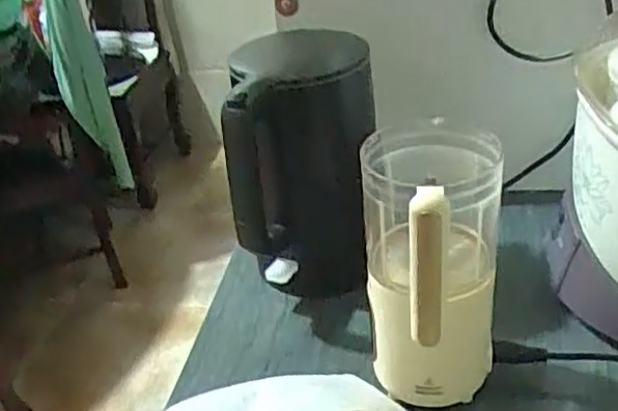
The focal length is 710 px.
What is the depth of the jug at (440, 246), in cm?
58.0
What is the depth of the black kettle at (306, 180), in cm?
73.9
